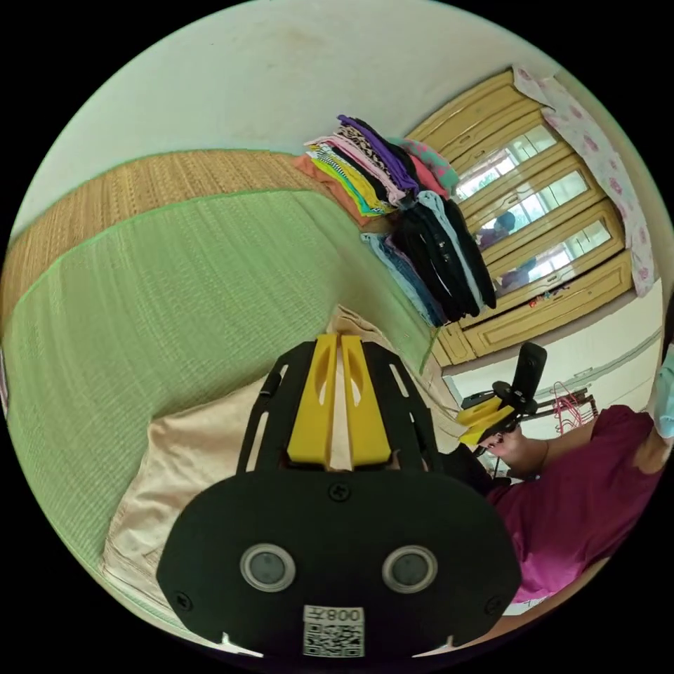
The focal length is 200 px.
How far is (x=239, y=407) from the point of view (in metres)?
0.390

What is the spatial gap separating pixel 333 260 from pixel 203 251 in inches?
19.91

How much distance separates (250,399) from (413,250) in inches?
37.73

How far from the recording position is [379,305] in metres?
0.877

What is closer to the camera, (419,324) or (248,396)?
(248,396)

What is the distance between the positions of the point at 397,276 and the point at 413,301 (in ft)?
0.569

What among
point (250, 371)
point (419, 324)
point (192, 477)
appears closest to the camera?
point (192, 477)

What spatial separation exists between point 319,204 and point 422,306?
31.84 inches

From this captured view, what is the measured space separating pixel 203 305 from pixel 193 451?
350 mm

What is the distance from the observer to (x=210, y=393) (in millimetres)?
386

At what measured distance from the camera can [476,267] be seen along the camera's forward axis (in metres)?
0.805

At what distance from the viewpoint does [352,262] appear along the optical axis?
0.876 m

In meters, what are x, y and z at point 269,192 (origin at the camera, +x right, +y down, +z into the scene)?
(-0.326, -0.691, 0.710)

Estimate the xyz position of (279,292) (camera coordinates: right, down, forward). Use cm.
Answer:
(-19.3, -16.4, 58.9)

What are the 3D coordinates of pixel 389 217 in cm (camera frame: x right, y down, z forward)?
(37.3, -99.4, 134.4)

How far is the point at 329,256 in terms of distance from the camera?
790 millimetres

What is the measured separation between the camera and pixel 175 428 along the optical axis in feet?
0.940

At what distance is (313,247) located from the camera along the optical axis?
74.9 cm

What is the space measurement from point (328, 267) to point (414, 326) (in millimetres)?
557

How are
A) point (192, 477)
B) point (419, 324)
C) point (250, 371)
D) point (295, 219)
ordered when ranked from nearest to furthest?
point (192, 477)
point (250, 371)
point (295, 219)
point (419, 324)

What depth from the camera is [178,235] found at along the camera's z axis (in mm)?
420

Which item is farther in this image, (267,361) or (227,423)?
(267,361)
